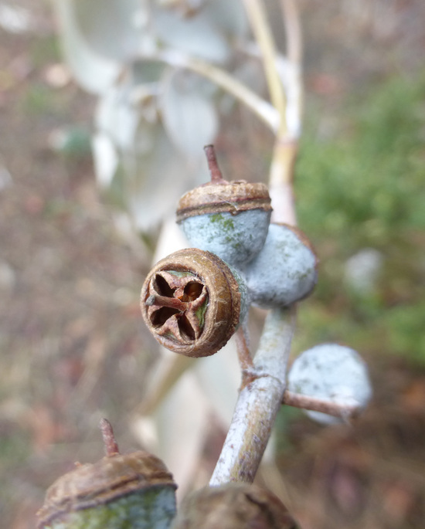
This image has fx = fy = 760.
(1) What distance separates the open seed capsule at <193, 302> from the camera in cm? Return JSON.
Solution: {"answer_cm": 8.4}
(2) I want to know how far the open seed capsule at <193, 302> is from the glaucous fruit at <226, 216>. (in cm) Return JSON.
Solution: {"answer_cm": 1.4}
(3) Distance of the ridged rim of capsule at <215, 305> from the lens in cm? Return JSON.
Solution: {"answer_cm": 8.4}
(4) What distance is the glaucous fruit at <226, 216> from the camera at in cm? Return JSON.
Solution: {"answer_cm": 9.4}
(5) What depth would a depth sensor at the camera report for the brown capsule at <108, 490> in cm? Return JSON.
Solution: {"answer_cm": 8.3}
